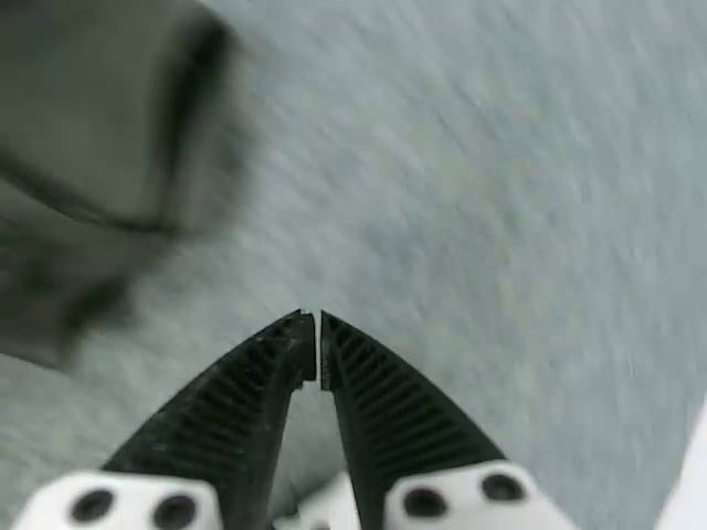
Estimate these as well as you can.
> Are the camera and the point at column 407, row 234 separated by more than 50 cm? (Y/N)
N.
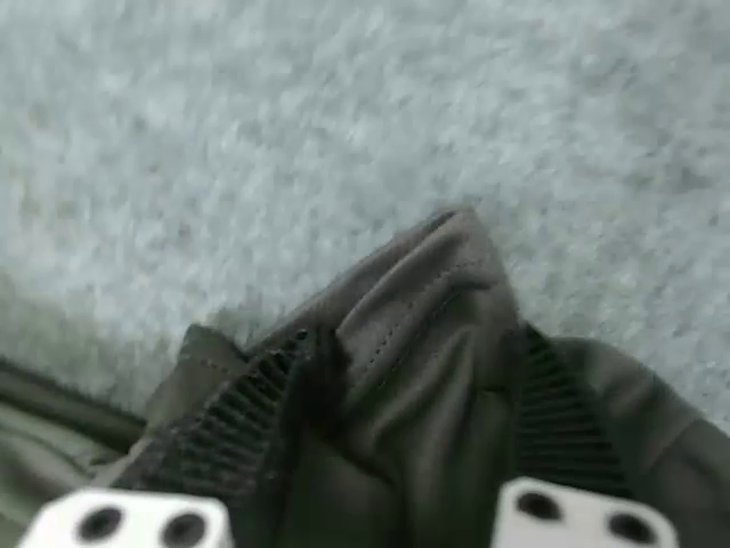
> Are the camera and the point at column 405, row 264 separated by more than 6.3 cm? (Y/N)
Y.
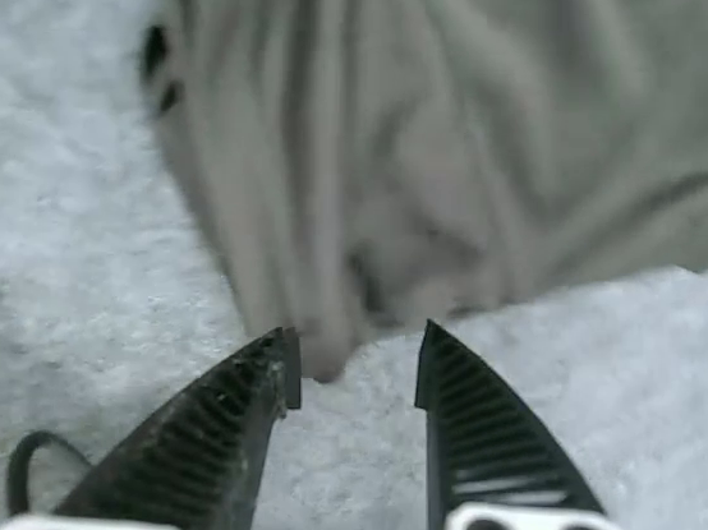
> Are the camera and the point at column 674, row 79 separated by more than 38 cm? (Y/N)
N.
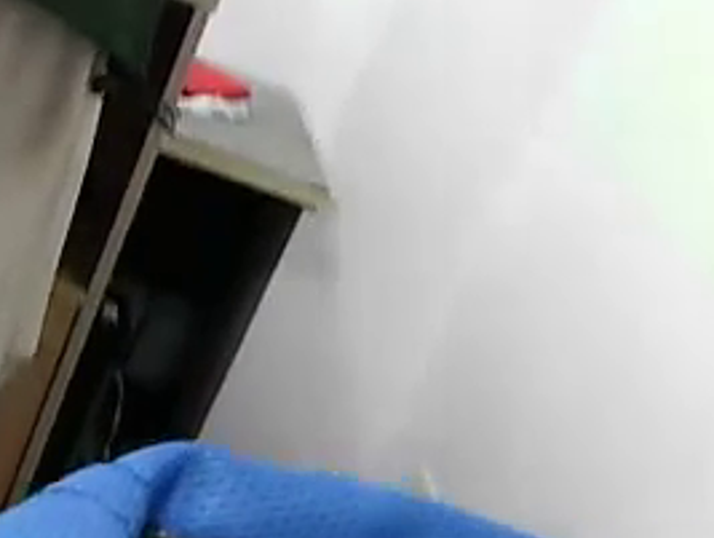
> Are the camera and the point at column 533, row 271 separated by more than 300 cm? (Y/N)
N.
